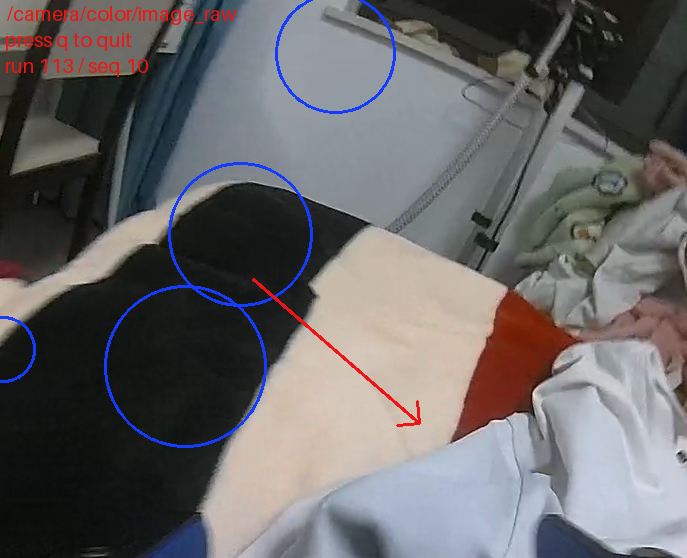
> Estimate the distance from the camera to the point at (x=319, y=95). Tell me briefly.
It's roughly 59.4 in from the lens.
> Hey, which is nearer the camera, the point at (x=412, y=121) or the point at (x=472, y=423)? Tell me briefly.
It's the point at (x=472, y=423).
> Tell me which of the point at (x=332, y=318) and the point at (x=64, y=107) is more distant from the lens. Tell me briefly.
I think the point at (x=64, y=107).
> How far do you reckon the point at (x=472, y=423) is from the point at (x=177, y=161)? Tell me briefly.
Looks like 61.4 in.
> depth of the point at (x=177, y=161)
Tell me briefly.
The camera is 64.4 in from the point at (x=177, y=161).
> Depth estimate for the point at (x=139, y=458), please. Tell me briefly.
Its depth is about 5.6 in.
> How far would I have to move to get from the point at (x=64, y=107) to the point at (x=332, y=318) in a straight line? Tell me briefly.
It's about 62.7 in.
